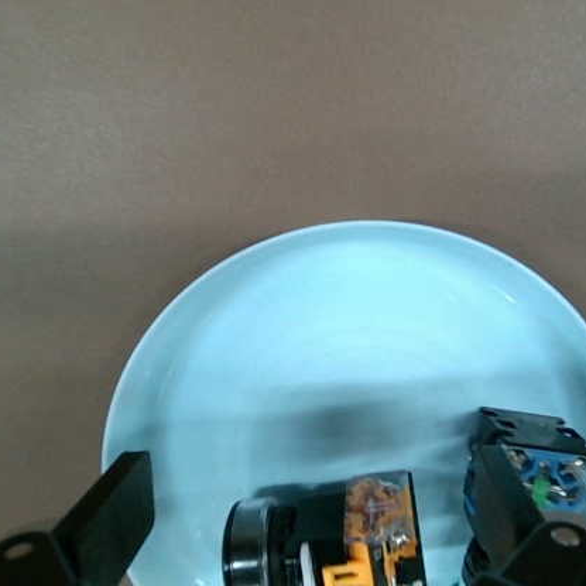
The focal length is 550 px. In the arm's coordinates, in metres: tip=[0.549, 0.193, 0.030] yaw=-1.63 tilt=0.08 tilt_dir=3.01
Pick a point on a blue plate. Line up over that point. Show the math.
Blue plate: at (339, 352)
Spot straight below the gripper: (324, 402)
Offset right in the picture ≈ 0.006 m
Offset up in the picture ≈ 0.019 m
Picture right, in the arm's axes = (cos(yaw), sin(yaw)) = (cos(-1.63), sin(-1.63)) = (-0.059, -0.998)
Picture up, in the arm's axes = (-sin(yaw), cos(yaw)) = (0.998, -0.059)
Move = offset right × picture right + offset up × picture up = 0.006 × (-0.059, -0.998) + 0.019 × (0.998, -0.059) = (0.019, -0.007) m
New position = tip + move = (0.549, 0.193) + (0.019, -0.007) = (0.568, 0.186) m
Length of the move = √(0.019² + (-0.007)²) = 0.02025 m
Already lined up (within 0.02 m)? 0.02025 ≥ 0.02, so no
